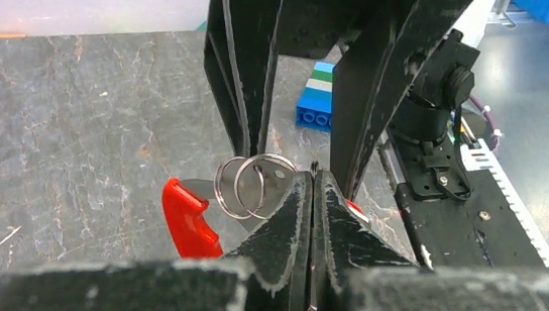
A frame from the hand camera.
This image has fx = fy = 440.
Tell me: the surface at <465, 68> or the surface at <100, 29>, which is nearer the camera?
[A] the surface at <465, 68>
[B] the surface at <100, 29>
A
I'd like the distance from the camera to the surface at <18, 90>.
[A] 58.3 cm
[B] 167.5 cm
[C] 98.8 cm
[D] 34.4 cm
A
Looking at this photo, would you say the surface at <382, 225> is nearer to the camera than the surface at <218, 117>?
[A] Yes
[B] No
A
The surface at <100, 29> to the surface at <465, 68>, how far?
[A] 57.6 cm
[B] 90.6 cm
A
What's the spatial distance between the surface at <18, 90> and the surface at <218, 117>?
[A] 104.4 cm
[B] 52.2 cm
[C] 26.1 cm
C
